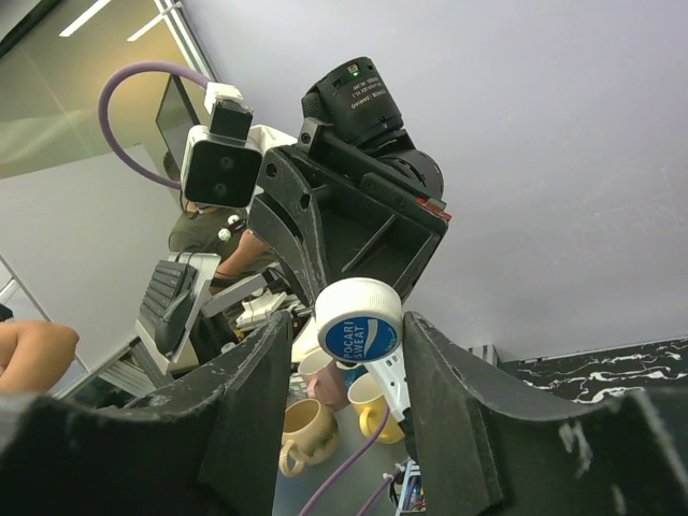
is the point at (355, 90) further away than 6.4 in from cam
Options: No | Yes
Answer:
Yes
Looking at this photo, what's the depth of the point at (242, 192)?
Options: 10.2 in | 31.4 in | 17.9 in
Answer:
10.2 in
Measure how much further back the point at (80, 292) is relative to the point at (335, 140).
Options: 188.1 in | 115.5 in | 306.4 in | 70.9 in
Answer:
70.9 in
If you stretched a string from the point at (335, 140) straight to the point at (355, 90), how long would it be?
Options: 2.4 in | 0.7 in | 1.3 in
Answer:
2.4 in
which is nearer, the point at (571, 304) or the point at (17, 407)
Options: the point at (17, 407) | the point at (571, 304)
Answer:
the point at (17, 407)
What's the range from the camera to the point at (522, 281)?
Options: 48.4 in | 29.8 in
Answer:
29.8 in
